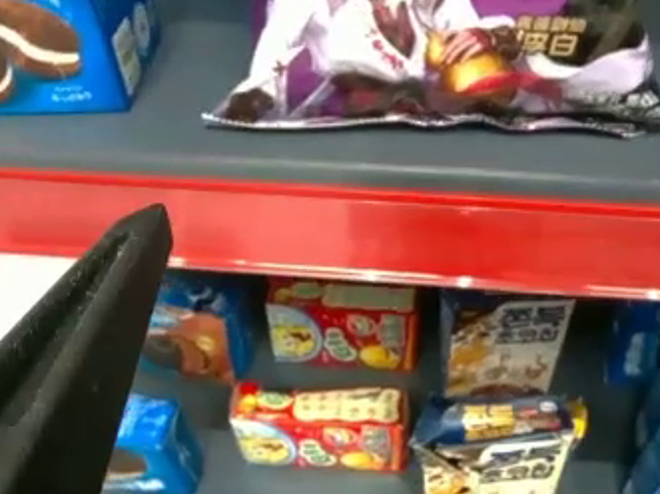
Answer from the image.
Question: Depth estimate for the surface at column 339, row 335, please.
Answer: 61.8 centimetres

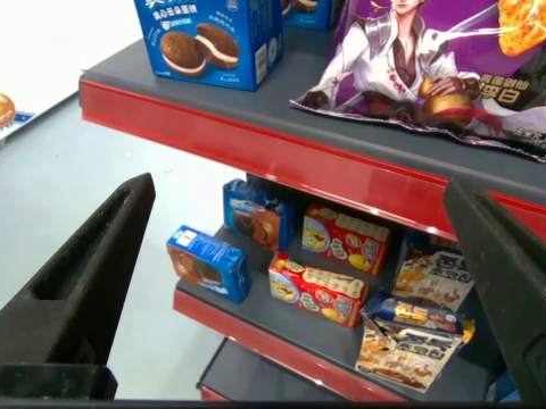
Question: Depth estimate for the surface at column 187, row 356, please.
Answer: 108.1 centimetres

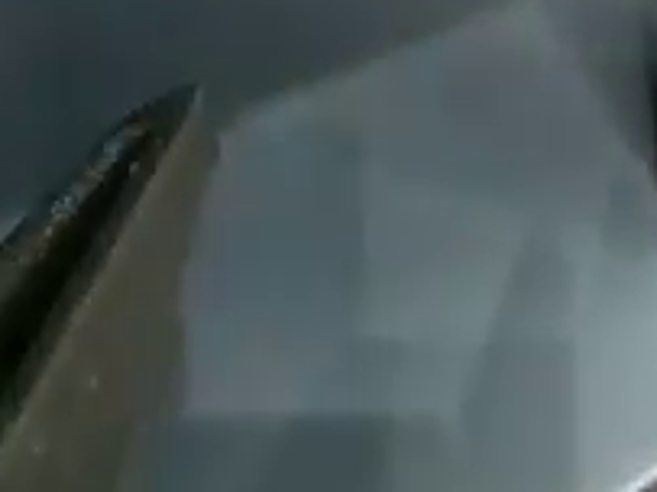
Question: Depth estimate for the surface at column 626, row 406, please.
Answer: 23.1 centimetres

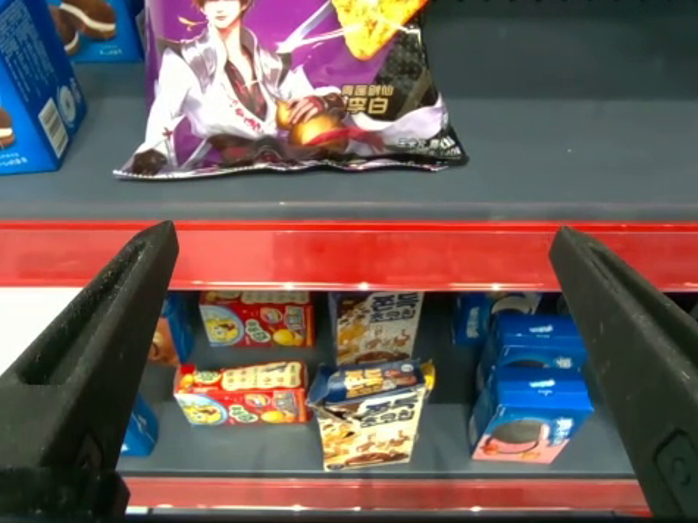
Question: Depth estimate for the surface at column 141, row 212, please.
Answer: 25.5 centimetres

